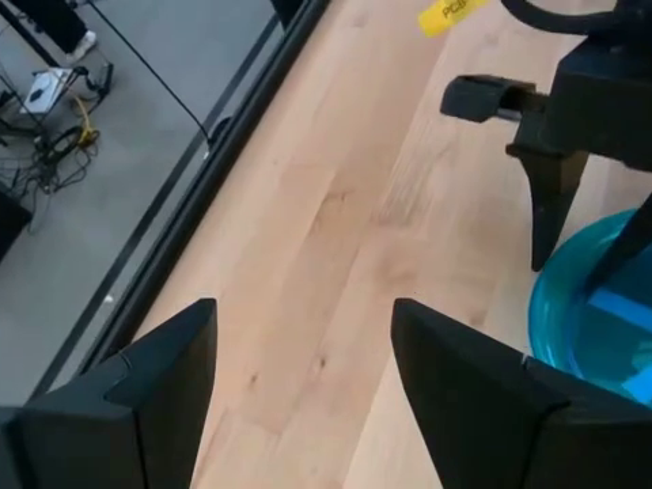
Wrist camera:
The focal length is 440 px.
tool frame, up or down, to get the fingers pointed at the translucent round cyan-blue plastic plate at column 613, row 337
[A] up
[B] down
B
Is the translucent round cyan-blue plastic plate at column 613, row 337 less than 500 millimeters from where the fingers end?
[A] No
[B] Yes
B
